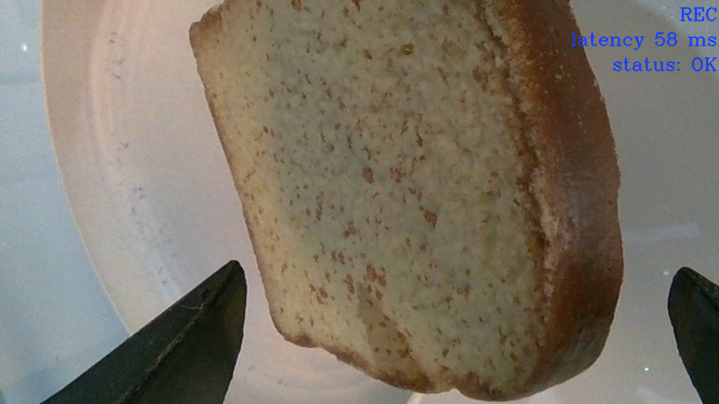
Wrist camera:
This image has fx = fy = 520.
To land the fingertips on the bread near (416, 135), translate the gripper 0.8 centimeters to the left, 3.0 centimeters up and 0.4 centimeters forward.
